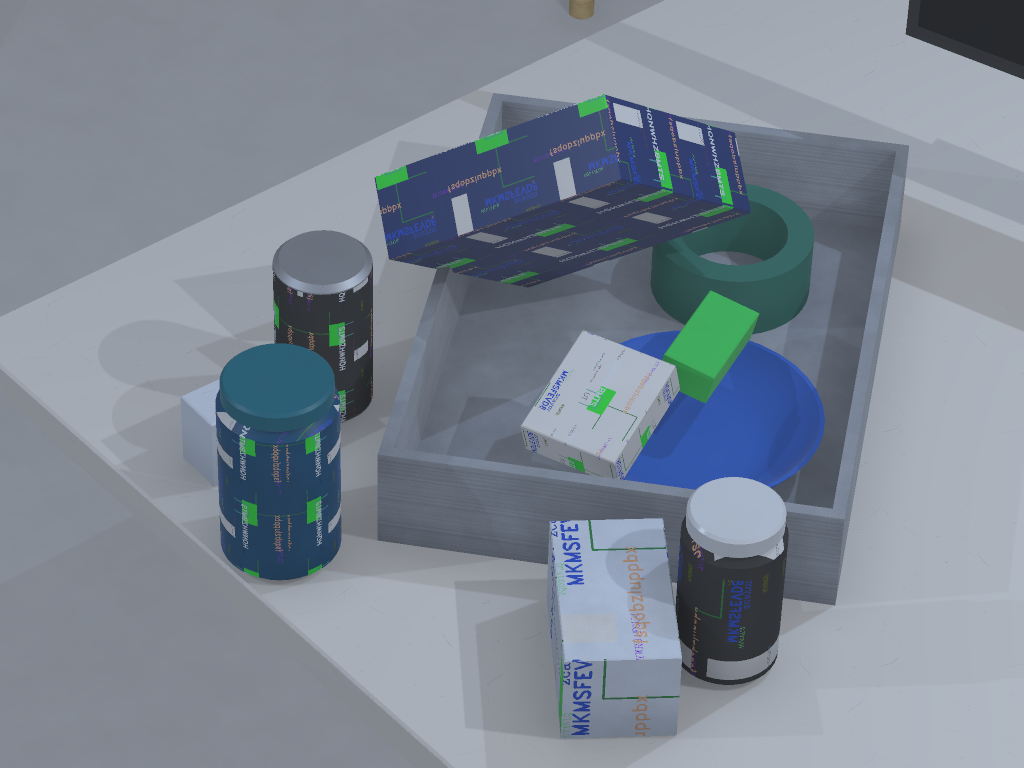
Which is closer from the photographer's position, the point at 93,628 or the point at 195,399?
the point at 195,399

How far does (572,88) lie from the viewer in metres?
2.844

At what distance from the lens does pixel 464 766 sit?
230.7 centimetres

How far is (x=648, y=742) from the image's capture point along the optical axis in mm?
2326

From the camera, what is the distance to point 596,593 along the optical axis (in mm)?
2327

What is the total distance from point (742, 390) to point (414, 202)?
259mm

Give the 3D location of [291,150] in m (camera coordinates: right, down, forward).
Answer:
(-0.233, -0.246, 3.983)

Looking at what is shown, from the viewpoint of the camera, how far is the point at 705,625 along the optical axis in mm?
2329

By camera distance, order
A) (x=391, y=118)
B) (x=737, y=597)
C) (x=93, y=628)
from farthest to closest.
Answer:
(x=391, y=118), (x=93, y=628), (x=737, y=597)

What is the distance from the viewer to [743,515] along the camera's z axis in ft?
7.545

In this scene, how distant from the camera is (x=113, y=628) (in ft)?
11.252

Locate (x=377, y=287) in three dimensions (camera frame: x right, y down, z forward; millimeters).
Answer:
(-95, -68, 2658)

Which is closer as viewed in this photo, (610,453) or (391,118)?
(610,453)

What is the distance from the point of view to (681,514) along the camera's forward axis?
2396 millimetres

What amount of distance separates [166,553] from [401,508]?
3.613ft

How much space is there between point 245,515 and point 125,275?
33.1 cm

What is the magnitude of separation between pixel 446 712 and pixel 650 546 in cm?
16.4
